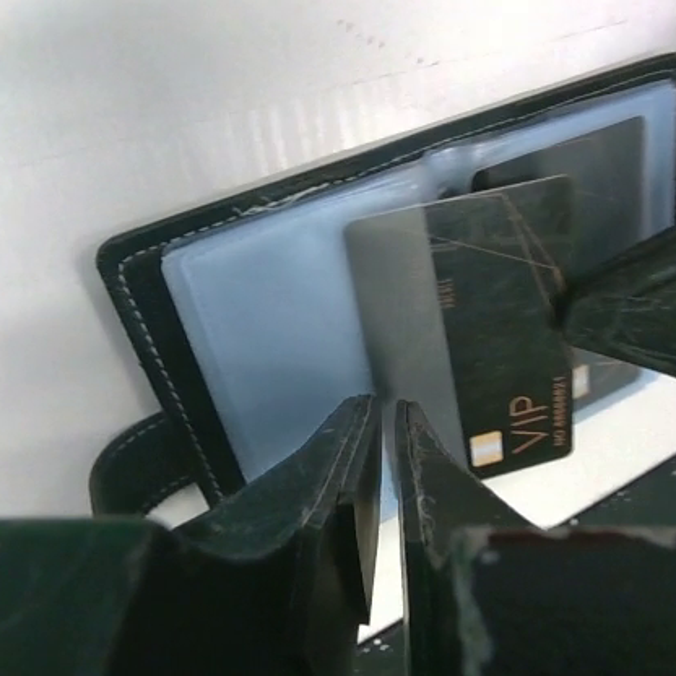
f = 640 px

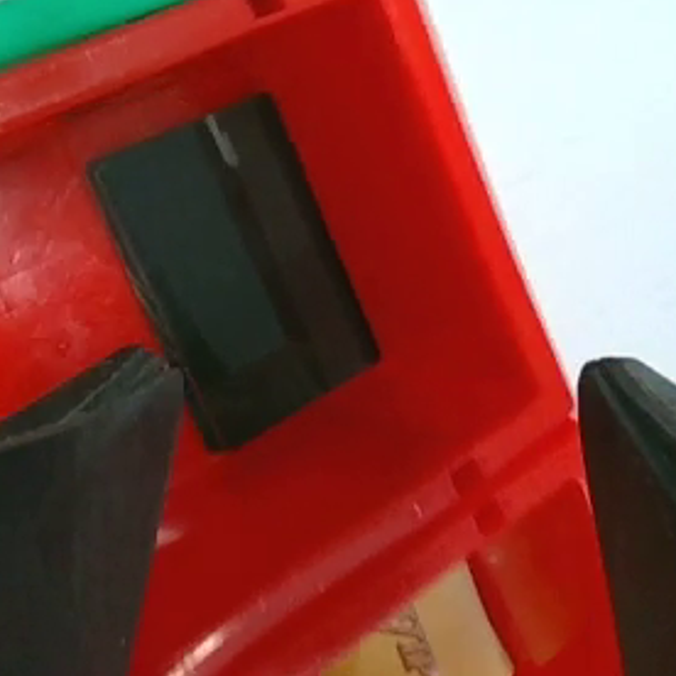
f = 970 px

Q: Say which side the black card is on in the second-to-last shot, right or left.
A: right
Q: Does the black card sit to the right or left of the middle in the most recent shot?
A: left
